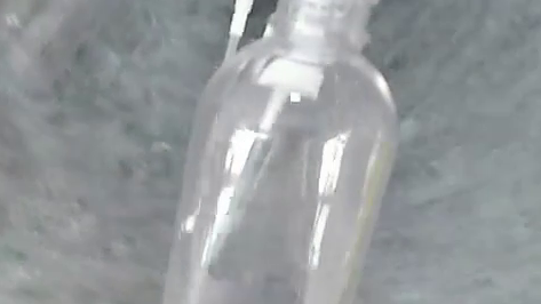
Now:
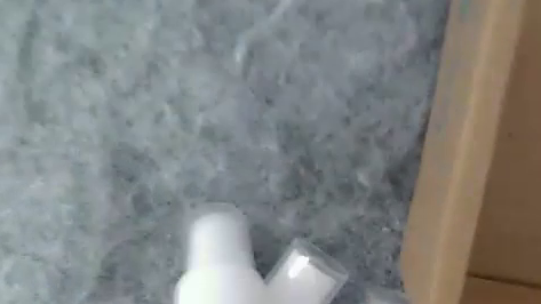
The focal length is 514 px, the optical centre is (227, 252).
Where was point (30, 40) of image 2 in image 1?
out of view
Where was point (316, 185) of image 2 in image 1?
out of view
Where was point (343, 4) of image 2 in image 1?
out of view
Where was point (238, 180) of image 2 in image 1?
out of view
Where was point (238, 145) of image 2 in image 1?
out of view
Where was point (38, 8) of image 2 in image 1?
out of view
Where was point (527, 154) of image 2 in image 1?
out of view
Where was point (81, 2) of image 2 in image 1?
out of view
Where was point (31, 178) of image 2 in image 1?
out of view
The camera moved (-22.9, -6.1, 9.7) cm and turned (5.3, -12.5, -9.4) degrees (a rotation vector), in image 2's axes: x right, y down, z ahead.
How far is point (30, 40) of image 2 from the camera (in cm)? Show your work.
In image 1: out of view, so can't triangulate
Depth ≈ 16.5 cm
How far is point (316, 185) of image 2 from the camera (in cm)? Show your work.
In image 1: out of view, so can't triangulate
Depth ≈ 14.7 cm
